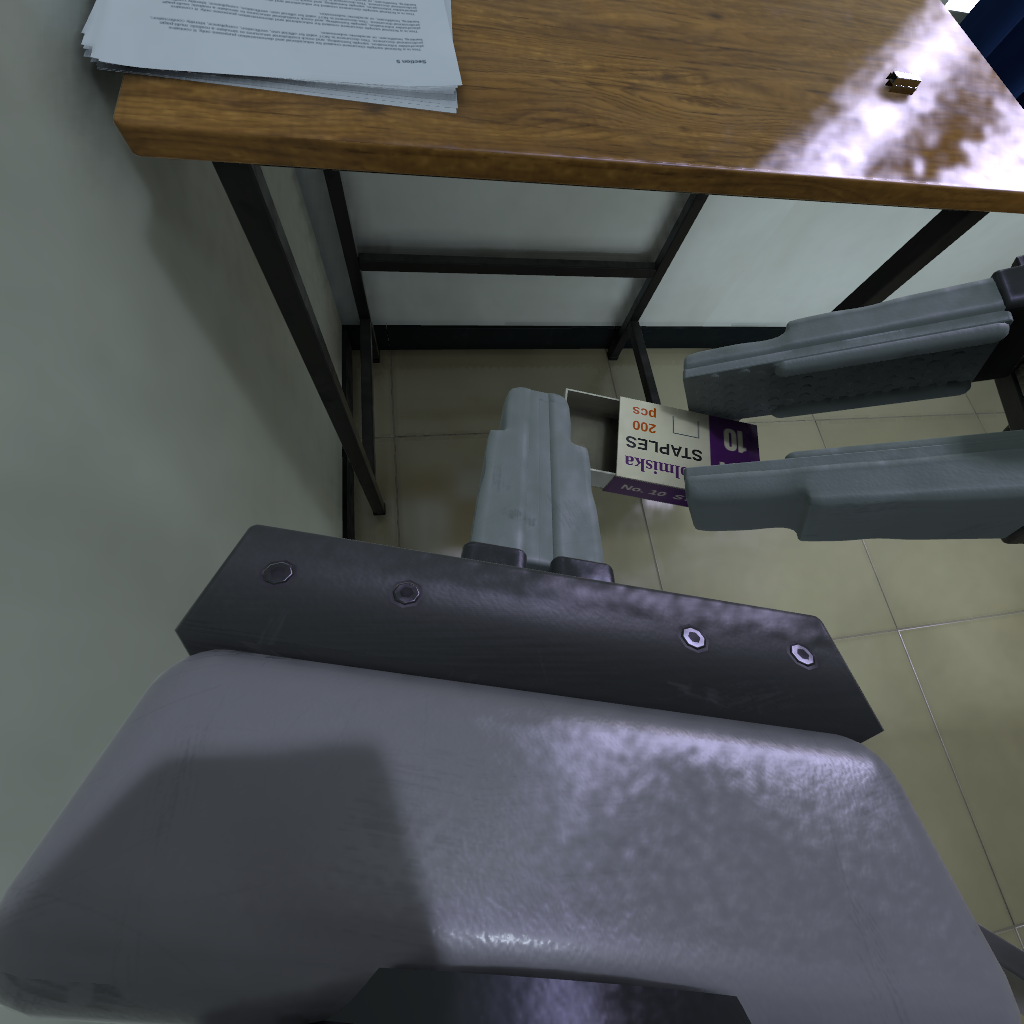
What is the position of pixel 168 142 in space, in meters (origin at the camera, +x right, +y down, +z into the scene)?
(-0.202, -0.218, 0.256)

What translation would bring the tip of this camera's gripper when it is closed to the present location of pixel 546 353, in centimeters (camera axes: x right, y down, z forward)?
(9.1, -41.6, 107.2)

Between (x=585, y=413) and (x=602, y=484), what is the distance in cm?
3.0

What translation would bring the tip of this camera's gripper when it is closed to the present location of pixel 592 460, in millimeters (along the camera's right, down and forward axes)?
(22, 11, 2)

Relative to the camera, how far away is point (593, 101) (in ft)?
1.04

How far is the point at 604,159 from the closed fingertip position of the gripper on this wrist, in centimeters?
26.4

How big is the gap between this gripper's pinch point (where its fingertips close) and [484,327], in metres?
1.07

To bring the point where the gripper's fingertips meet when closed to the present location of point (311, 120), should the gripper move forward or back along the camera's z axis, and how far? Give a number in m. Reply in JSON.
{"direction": "forward", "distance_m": 0.118}

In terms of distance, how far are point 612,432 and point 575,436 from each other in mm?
14

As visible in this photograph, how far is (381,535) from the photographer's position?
0.98 meters

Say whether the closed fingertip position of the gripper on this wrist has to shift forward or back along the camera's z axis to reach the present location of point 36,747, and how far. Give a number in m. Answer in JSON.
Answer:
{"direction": "forward", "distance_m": 0.048}

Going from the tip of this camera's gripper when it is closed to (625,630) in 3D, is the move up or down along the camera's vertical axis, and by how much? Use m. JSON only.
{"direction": "down", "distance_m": 0.047}

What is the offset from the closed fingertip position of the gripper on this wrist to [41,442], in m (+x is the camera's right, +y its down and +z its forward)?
(-0.237, -0.005, 0.062)

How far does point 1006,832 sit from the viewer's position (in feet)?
3.17

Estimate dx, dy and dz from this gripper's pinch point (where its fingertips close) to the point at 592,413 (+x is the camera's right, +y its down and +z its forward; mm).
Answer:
(23, -7, 9)

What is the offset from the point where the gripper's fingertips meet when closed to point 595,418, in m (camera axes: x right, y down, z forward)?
(0.024, -0.005, 0.009)

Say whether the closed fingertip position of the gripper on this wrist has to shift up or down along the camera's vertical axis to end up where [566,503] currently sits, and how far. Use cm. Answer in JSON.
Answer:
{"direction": "down", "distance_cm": 2.7}

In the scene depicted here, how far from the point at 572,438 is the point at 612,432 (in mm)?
16

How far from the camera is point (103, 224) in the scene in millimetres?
267

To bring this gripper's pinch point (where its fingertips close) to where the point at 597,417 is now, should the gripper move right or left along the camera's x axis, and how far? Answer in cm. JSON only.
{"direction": "right", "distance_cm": 2.5}
